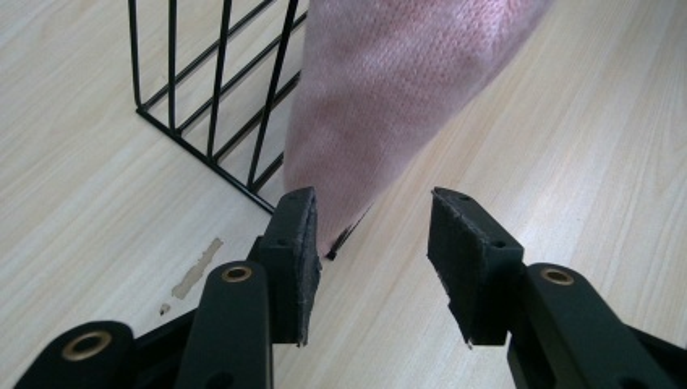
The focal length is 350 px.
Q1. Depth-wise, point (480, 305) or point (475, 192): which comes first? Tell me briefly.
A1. Weighing point (480, 305) against point (475, 192) for camera distance, the nearer is point (480, 305).

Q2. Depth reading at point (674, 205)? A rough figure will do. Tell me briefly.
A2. Point (674, 205) lies at roughly 24 centimetres from the camera.

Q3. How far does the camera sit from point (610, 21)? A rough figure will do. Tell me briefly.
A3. The camera sees point (610, 21) at a depth of 30 centimetres.

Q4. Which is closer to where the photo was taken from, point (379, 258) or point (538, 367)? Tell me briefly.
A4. For point (379, 258) versus point (538, 367), closer to the camera is point (538, 367).

